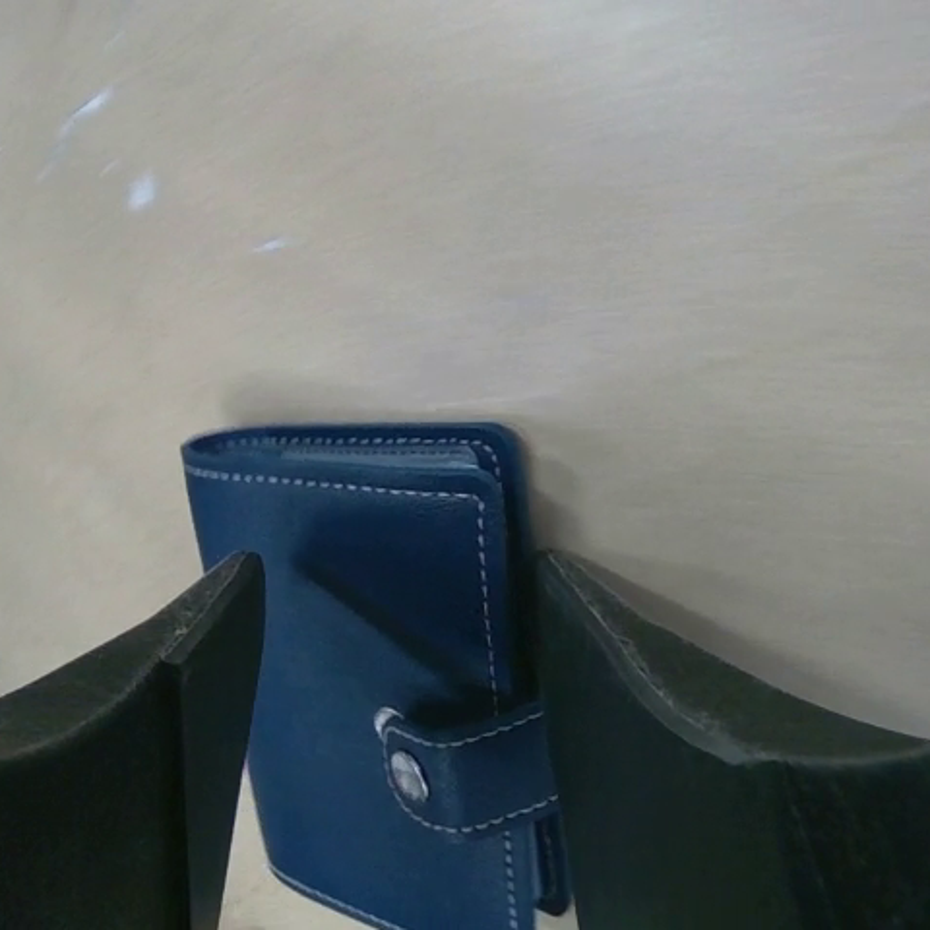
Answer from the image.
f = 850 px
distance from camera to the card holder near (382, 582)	0.157 m
